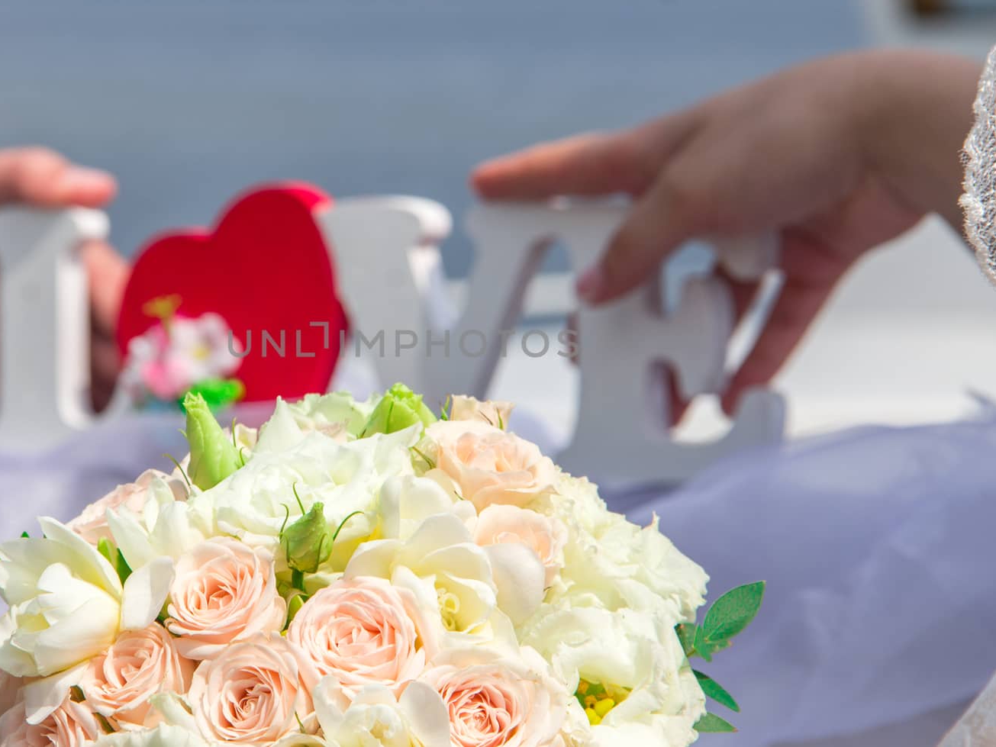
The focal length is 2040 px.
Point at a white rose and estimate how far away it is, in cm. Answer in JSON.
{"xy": [306, 484], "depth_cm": 56.2}
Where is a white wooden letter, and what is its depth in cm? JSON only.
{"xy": [40, 323], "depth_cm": 95.9}
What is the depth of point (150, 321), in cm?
96.0
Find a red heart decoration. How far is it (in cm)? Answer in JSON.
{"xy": [251, 287], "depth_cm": 91.0}
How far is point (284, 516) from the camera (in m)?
0.556
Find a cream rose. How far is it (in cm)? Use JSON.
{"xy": [65, 603], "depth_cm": 54.6}
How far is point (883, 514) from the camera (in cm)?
77.6
